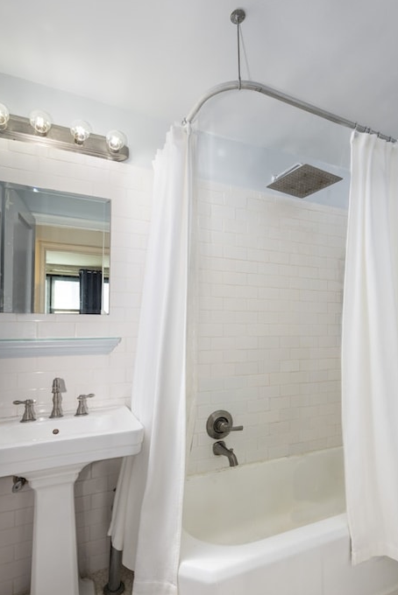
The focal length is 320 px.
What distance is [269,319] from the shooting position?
2.12 metres

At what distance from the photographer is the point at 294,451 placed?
2086mm

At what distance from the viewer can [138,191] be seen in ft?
6.22

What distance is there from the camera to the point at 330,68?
168cm

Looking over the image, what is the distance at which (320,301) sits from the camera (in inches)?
89.8

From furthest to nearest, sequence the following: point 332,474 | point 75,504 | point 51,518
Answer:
1. point 332,474
2. point 75,504
3. point 51,518

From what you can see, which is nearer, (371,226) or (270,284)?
(371,226)

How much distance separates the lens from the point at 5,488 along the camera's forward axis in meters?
1.50

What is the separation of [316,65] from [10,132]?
150 cm

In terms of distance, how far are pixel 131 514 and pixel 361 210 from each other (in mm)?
1652

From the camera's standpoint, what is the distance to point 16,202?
167 centimetres

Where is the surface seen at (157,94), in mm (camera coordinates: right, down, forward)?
(-216, -1078, 1875)

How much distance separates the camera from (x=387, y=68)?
165 cm

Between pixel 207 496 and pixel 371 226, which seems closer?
pixel 371 226

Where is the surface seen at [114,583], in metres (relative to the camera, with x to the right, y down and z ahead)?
(-0.41, 1.40, 1.45)

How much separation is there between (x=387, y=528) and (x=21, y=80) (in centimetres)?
271

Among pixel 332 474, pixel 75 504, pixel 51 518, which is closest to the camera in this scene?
pixel 51 518

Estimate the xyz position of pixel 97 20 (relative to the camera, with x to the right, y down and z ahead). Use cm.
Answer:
(-41, -113, 149)

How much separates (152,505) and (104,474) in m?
0.61

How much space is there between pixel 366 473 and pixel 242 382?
0.87 metres

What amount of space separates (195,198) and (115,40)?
83 cm

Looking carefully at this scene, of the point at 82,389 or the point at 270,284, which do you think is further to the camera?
the point at 270,284

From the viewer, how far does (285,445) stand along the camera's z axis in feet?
6.78
